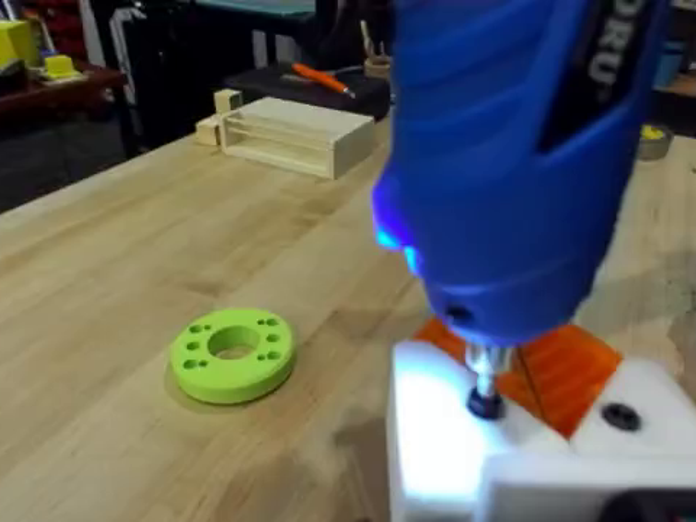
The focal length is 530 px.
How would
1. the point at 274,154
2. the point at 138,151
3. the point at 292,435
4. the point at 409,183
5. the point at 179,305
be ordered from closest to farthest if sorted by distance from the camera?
the point at 409,183
the point at 292,435
the point at 179,305
the point at 274,154
the point at 138,151

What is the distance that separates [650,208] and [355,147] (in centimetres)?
37.3

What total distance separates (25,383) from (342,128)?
1.520 feet

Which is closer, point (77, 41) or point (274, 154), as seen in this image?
point (274, 154)

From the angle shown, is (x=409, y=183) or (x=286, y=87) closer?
(x=409, y=183)

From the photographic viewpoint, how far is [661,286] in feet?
1.59

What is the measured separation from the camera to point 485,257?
0.12 meters

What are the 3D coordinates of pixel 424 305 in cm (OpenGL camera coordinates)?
(6.7, -3.9, -46.1)

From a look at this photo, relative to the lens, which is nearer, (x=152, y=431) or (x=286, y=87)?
(x=152, y=431)

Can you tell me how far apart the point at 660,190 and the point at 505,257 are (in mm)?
652

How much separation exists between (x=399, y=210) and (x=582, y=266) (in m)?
0.05

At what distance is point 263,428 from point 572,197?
0.950 ft

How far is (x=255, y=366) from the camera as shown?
0.37 m

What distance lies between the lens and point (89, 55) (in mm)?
3832

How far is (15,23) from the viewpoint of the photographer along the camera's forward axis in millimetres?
1442

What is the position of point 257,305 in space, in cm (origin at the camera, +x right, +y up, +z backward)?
(-7.8, -3.8, -46.1)

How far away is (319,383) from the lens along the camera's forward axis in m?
0.38

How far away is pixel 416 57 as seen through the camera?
112 mm

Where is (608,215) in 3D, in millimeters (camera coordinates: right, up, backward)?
(60, 10, -119)

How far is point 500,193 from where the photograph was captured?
0.364 feet

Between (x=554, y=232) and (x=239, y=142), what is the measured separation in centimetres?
69.0

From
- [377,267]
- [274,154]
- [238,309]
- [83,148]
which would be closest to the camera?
[238,309]

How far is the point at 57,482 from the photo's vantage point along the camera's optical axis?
319 mm
